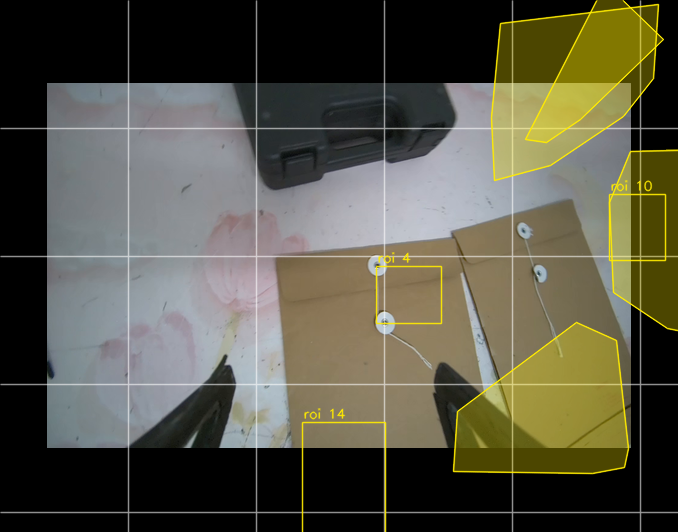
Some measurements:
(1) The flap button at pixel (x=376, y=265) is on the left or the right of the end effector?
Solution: right
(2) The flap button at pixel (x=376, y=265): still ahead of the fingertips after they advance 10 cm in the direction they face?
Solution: Yes.
